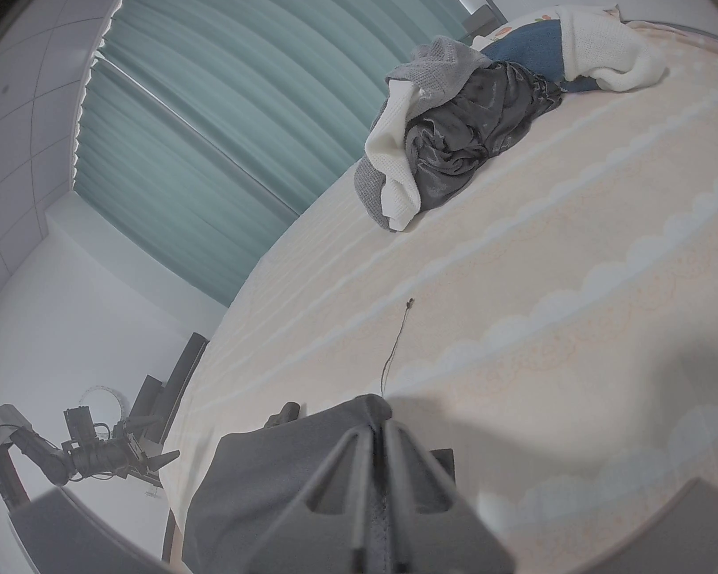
Query: Distance from the spot at (201, 167) to the spot at (404, 366)? I need it in centimetres.
Result: They're about 204 centimeters apart.
Query: how far away is the spot at (213, 216) from the camera in this shot
I need it in centimetres.
Result: Roughly 175 centimeters from the viewpoint.
Query: Who's farther from the camera here, the spot at (173, 374) or the spot at (201, 167)?
Result: The farther one is the spot at (173, 374).
Query: the spot at (237, 234) vs the spot at (404, 366), which is further away
Result: The spot at (237, 234) is further away.
Query: In this picture, how far from the camera is the spot at (254, 139)? I need it in centimetres.
Result: 134 centimeters, roughly.
Query: Looking at this photo, what's the depth of the spot at (514, 476)? I need it in centimetres.
Result: Estimated at 6 centimeters.
Query: How far apart are the spot at (213, 216) and the spot at (514, 476) in real space, point to point? I need it in centimetres.
Result: Straight line: 224 centimeters.
